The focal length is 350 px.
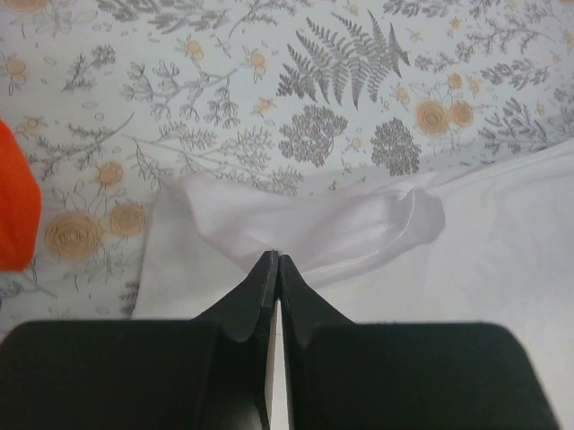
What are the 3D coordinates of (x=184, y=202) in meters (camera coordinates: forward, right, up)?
(0.291, -0.079, 0.013)

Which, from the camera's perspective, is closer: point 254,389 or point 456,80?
point 254,389

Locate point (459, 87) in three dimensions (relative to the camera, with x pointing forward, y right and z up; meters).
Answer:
(0.387, 0.200, 0.146)

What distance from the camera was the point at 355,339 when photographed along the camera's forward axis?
32 millimetres

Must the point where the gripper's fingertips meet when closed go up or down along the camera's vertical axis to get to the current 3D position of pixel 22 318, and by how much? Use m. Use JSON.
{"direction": "down", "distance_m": 0.055}

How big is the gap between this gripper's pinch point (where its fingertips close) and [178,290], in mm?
162

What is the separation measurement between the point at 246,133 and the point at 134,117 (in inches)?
3.71

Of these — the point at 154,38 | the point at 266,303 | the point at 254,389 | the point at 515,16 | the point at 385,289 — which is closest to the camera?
the point at 254,389

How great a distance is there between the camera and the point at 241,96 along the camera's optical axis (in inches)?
12.46

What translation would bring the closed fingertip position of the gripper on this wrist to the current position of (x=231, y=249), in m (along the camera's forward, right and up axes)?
(0.139, -0.038, -0.008)

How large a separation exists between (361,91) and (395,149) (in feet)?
0.220

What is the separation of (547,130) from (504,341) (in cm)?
50.3

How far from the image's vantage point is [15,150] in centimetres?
18.8

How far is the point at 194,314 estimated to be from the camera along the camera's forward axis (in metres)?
0.285

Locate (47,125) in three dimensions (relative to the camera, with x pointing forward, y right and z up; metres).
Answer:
(0.271, -0.181, 0.072)

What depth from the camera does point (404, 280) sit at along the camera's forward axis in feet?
1.136

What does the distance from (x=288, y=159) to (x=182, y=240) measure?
11.9 cm

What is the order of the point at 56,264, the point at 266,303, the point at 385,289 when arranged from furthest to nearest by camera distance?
the point at 385,289, the point at 56,264, the point at 266,303

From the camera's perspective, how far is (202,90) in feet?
1.008

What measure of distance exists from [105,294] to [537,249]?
0.447 meters

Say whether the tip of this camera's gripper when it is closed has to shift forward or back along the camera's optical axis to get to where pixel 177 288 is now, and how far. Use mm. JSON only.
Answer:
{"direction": "forward", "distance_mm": 134}

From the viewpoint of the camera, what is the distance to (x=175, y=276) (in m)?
0.284

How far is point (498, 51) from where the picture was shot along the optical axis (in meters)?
0.410

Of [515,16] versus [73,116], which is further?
[515,16]

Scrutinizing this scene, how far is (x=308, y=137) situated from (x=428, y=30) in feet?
0.649

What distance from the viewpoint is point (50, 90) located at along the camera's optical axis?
0.274 m

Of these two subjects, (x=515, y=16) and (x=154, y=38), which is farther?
(x=515, y=16)
